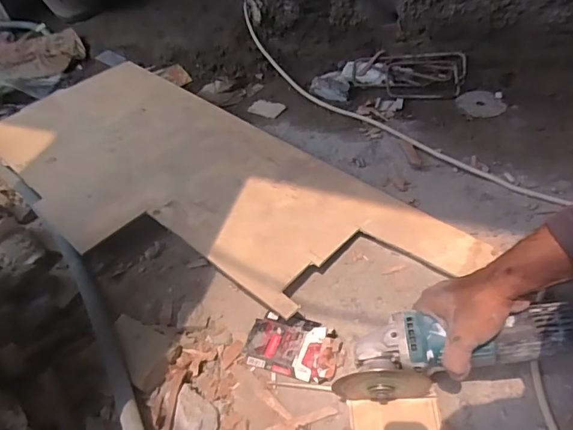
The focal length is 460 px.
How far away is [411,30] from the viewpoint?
3.486 feet

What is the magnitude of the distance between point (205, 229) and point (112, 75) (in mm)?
630

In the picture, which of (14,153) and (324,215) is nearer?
(324,215)

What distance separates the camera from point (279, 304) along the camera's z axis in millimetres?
629

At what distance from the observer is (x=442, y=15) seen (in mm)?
1006

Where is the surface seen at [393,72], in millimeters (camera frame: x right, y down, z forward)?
(238, -315, 1020)

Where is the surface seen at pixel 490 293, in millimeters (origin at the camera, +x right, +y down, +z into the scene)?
(200, 77, 451)

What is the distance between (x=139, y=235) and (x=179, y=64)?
0.68m

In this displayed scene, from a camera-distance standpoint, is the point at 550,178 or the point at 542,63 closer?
the point at 550,178

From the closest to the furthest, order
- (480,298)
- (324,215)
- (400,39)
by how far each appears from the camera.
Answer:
(480,298) → (324,215) → (400,39)

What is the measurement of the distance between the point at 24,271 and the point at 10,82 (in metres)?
0.82

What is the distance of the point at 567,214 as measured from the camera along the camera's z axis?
427 mm

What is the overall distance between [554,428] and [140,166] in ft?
2.48

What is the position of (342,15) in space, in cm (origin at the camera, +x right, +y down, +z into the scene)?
(13.2, -47.3, 109.2)

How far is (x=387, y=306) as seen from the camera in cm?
64.6

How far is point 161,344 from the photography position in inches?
24.72

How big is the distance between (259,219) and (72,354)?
1.092 ft

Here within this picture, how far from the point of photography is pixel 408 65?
1.02m

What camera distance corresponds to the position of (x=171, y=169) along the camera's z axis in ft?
2.83

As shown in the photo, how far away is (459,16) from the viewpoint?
993mm

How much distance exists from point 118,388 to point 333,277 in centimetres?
33.0

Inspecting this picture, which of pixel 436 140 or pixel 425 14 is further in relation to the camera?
pixel 425 14

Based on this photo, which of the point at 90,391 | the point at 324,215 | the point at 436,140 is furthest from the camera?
the point at 436,140
